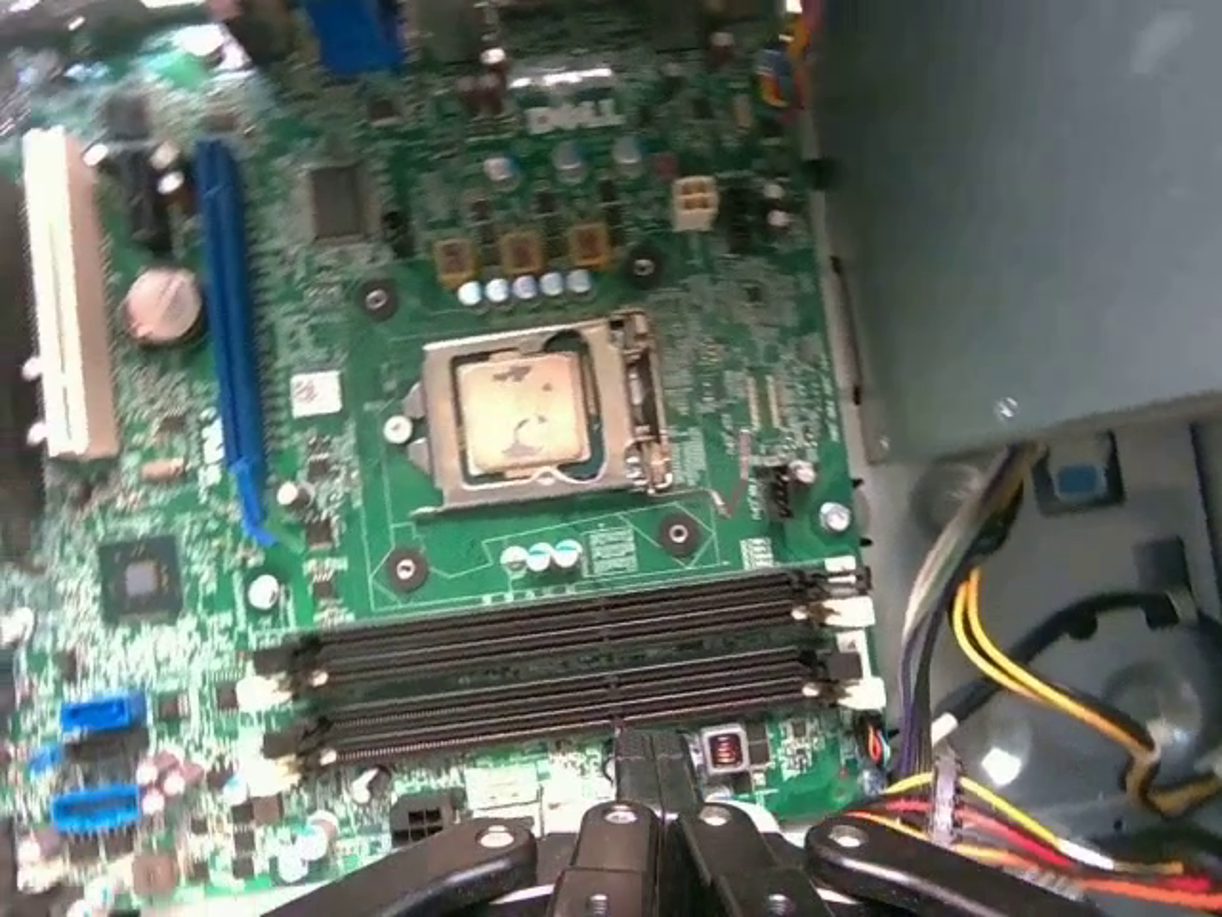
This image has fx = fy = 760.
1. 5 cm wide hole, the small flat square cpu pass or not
Yes.
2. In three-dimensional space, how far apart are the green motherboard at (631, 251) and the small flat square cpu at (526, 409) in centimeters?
About 5.5 cm.
